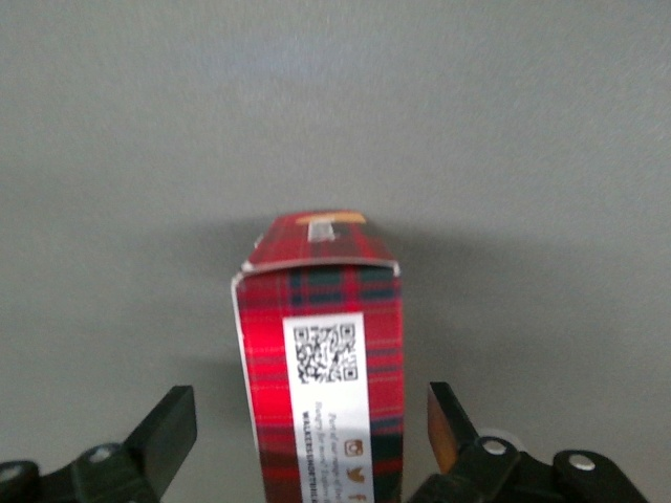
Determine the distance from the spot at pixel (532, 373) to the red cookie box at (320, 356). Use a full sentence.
The straight-line distance between the spot at pixel (532, 373) and the red cookie box at (320, 356) is 5.8 inches.

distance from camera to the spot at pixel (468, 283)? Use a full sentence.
Looking through the camera, the spot at pixel (468, 283) is about 7.8 inches away.

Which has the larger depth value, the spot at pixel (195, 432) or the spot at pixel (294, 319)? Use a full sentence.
Comparing the spot at pixel (195, 432) with the spot at pixel (294, 319), the object at greater depth is the spot at pixel (195, 432).

